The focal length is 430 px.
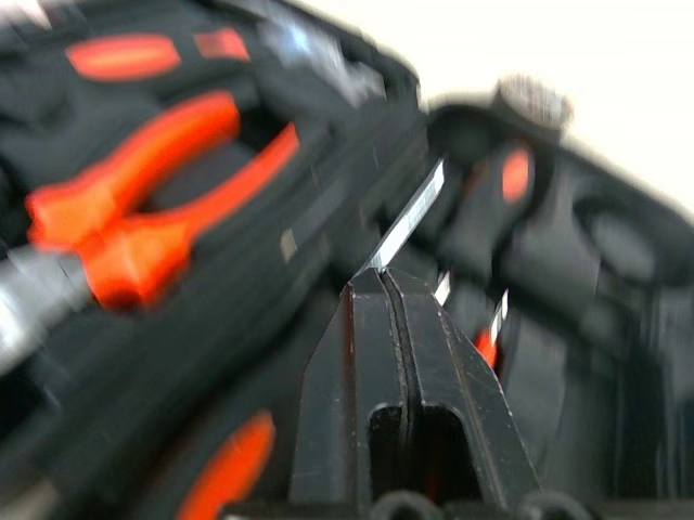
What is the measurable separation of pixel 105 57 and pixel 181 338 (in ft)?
0.404

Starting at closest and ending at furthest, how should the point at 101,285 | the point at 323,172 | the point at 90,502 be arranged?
the point at 90,502 < the point at 101,285 < the point at 323,172

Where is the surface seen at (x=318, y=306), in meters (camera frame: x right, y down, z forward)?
(-0.008, 0.014, 0.128)

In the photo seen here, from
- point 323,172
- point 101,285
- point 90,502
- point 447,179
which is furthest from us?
point 447,179

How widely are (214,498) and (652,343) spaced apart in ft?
0.497

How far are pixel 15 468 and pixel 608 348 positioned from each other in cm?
17.3

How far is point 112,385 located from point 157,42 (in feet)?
0.484

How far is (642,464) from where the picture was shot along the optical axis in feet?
0.409

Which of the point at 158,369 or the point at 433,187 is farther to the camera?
the point at 433,187

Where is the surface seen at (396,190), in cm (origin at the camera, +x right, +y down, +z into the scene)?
(2.0, -2.8, 16.5)

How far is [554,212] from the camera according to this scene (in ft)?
0.592

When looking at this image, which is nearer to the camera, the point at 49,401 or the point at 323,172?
the point at 49,401

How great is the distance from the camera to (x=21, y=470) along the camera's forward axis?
7.8cm

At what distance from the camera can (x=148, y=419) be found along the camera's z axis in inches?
3.63

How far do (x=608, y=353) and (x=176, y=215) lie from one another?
155 mm

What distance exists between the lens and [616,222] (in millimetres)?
192

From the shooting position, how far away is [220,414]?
0.332 ft

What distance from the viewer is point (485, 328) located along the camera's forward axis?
135 millimetres

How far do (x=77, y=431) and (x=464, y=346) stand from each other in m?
0.078

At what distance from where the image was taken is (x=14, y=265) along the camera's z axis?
0.104 m

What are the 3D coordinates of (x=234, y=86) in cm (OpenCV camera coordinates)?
(-4.6, -7.2, 17.4)

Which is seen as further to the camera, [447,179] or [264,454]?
[447,179]

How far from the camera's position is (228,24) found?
0.207 m
